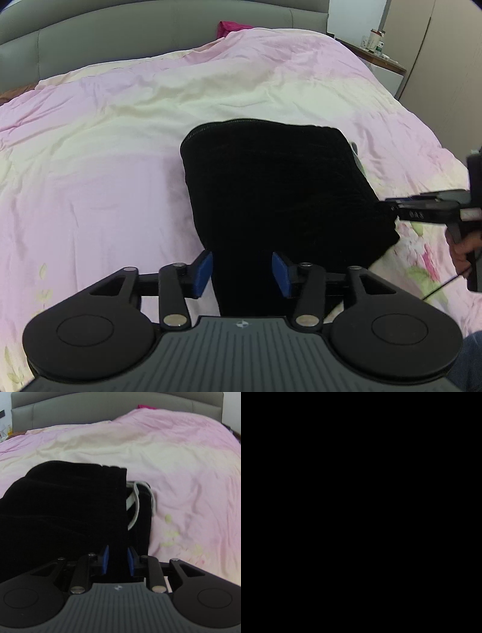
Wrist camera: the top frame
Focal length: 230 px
In this picture, how far from the camera is the grey padded headboard at [150, 33]?
=> about 690 mm
In this picture, how far from the camera is the pink bed cover at [105, 157]?
=> about 314 mm
In this picture, how far from the camera is the black pants at [271, 187]?
=> about 267 mm
